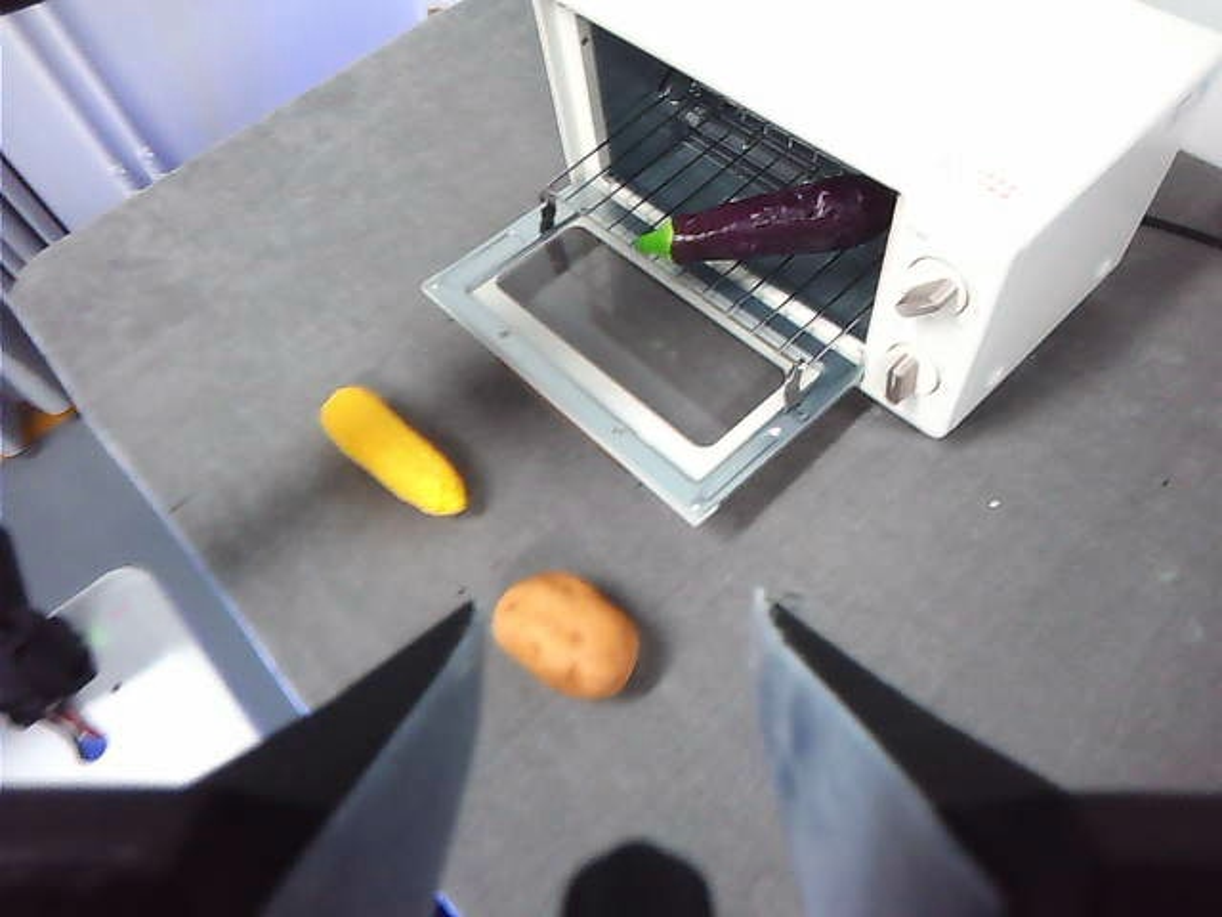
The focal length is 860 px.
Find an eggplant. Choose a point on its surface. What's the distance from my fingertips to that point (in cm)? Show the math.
Where the fingertips would meet: pixel (625, 622), depth: about 13.4 cm
Eggplant: pixel (829, 214), depth: about 54.2 cm
Forward = object depth - fingertip depth = 54.2 - 13.4 = 40.8 cm
Right of the fingertips: about 12.8 cm
Down from the fingertips: about -17.7 cm
Distance = sqrt(forward^2 + right^2 + down^2) = sqrt(40.8^2 + 12.8^2 + (-17.7)^2) = 46.3 cm
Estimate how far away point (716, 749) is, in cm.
49.9
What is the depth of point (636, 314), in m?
0.67
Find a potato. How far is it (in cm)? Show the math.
Pixel: (558, 625)
Opposite edges: (510, 589), (627, 681)
Size in pixels = sqrt((627 - 510)^2 + (681 - 589)^2) = 149 px
True size: about 8.7 cm
Depth = focal length * true size / size in pixels = 860 * 8.7 / 149 = 50.2 cm
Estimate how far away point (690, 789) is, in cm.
49.0
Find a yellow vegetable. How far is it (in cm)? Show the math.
Pixel: (371, 434)
Opposite edges: (374, 478), (415, 432)
Size in pixels = sqrt((415 - 374)^2 + (478 - 432)^2) = 62 px
True size: about 4.1 cm
Depth = focal length * true size / size in pixels = 860 * 4.1 / 62 = 56.9 cm
